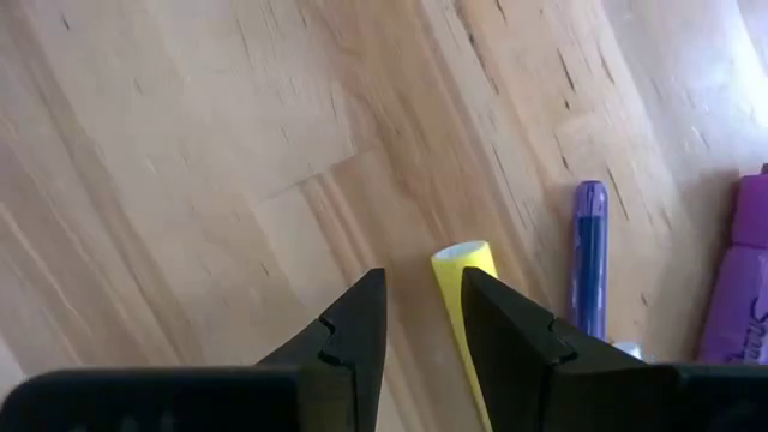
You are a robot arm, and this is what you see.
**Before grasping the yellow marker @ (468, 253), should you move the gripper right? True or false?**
True.

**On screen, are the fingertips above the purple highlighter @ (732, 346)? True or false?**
True.

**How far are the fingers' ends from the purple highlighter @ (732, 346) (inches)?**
4.2 in.

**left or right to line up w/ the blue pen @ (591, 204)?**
Right.

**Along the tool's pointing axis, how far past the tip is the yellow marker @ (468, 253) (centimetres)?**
1.4 cm.

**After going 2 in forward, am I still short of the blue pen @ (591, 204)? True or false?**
False.

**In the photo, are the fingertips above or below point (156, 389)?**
Above.

